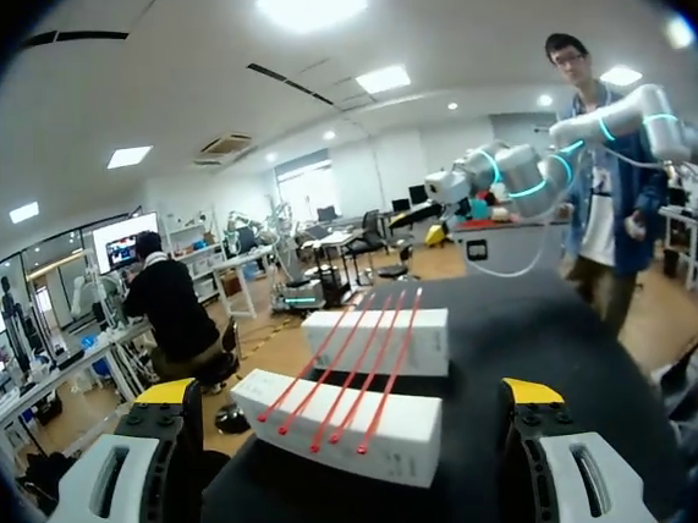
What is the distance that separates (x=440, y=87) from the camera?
9.892 feet

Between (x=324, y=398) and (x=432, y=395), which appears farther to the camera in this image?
(x=432, y=395)

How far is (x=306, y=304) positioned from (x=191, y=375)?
1.727 meters

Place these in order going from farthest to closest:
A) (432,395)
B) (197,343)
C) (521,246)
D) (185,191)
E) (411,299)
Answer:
(185,191) > (521,246) > (197,343) > (411,299) > (432,395)

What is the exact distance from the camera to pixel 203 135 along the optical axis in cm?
289.9

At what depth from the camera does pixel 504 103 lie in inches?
132.90

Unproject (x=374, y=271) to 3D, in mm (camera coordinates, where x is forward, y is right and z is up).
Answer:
(3624, 360, -146)

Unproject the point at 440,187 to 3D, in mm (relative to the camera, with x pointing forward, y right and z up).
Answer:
(527, 200, 164)

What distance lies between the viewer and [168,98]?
1.673 meters

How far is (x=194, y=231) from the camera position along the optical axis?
4.213 metres

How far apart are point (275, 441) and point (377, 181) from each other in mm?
5523

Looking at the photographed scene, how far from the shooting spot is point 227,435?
1.178 metres

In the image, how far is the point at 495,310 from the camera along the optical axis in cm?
58.1

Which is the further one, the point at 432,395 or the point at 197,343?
the point at 197,343

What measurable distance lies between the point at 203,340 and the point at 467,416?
4.667 ft

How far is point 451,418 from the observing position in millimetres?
312

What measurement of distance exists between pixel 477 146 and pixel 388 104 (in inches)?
86.89

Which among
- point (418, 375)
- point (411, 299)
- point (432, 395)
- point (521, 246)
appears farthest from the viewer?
point (521, 246)

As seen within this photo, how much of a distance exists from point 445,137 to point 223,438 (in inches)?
221.97

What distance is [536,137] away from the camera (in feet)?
12.289

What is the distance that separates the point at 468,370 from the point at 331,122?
4.250 meters

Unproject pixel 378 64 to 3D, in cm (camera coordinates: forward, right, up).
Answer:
(226.5, 31.8, 221.6)

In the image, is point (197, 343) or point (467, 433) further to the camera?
point (197, 343)
